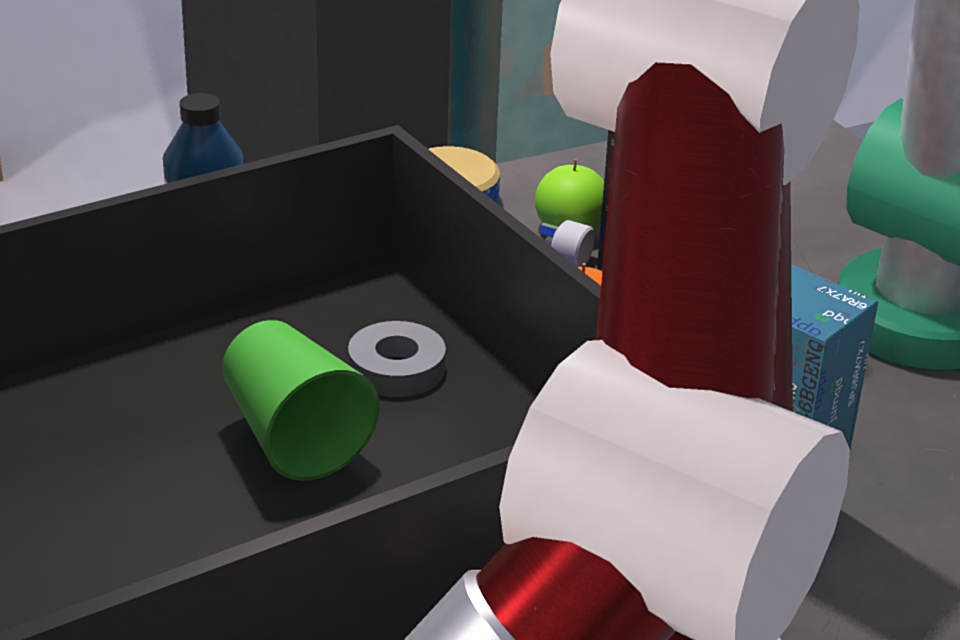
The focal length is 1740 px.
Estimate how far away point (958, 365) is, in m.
1.31
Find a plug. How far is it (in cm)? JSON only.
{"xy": [571, 240], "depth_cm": 140.1}
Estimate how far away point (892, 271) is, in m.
1.32
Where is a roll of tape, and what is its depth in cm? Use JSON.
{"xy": [398, 344], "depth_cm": 129.6}
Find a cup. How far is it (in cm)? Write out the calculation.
Position in the image: (312, 413)
Edges: (265, 321), (344, 465)
Size in the image = √((344 − 265)² + (465 − 321)²) = 164 px
Actual size ≈ 11.4 cm
Distance from the camera = focal length × actual size / size in the image = 1740 × 11.4 / 164 = 121.0 cm
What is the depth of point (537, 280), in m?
1.22
